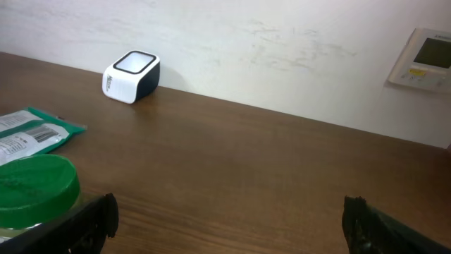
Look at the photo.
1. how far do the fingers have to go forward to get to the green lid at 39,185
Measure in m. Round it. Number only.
0.08
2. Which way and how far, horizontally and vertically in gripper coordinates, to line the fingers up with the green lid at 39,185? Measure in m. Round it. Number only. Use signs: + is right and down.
(-0.16, 0.05)
